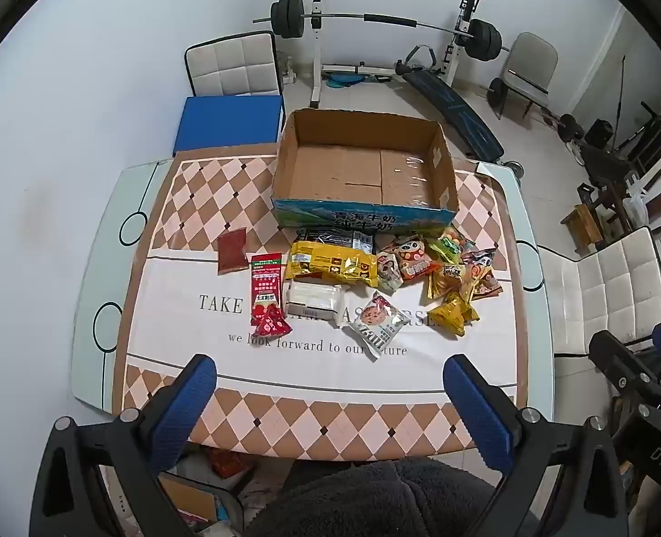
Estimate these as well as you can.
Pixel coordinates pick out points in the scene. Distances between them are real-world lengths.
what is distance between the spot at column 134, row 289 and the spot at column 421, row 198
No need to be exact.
63 cm

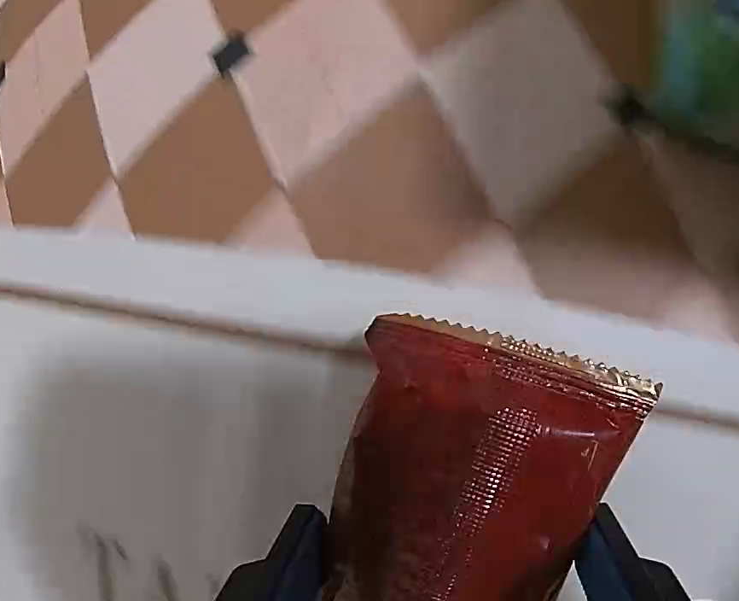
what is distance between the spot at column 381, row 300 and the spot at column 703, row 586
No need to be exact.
10 cm

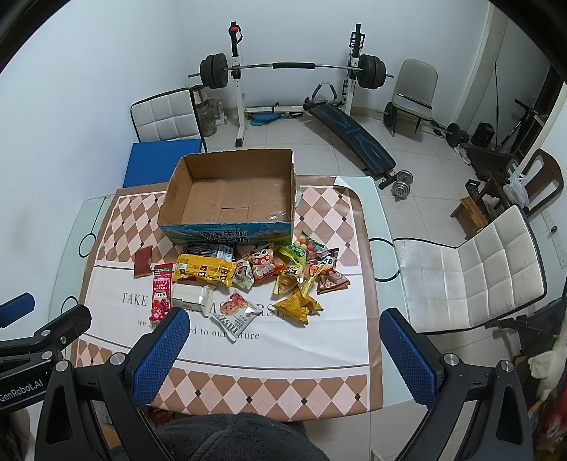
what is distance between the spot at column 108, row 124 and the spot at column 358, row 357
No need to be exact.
124 cm

